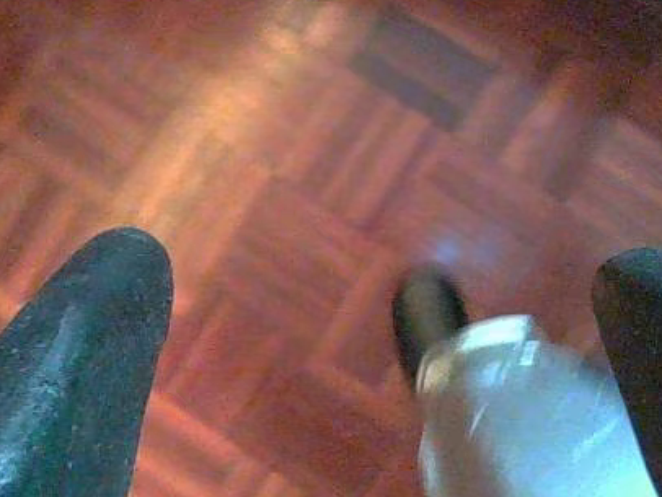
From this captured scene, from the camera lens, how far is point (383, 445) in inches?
25.86

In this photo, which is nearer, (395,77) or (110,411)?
(110,411)

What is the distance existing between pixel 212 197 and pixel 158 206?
56 mm

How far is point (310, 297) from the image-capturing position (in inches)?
26.41

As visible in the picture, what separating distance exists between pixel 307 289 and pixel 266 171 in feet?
0.41

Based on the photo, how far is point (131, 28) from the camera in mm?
674

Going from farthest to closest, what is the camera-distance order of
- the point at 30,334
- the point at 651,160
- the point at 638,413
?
1. the point at 651,160
2. the point at 638,413
3. the point at 30,334

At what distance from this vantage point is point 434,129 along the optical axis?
65.8cm

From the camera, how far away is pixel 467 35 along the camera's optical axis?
658 millimetres

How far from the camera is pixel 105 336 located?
0.07m

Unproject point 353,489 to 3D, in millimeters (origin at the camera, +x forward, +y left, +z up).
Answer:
(659, -22, -239)

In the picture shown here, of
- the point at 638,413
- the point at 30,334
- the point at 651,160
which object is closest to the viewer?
the point at 30,334

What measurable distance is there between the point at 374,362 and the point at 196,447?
19.9 cm

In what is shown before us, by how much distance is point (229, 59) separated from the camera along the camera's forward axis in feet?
2.22

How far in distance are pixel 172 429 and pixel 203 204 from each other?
9.05 inches

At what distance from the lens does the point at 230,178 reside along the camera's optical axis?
672 mm

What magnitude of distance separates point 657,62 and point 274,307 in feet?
1.48

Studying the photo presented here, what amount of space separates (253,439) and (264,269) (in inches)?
6.71

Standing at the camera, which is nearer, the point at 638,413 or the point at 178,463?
the point at 638,413

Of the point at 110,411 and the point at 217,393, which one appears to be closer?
the point at 110,411

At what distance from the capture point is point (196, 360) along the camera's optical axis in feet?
2.21

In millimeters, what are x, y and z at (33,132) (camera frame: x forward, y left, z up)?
(683, 308, 120)

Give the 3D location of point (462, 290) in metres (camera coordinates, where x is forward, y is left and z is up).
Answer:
(0.651, -0.129, -0.041)
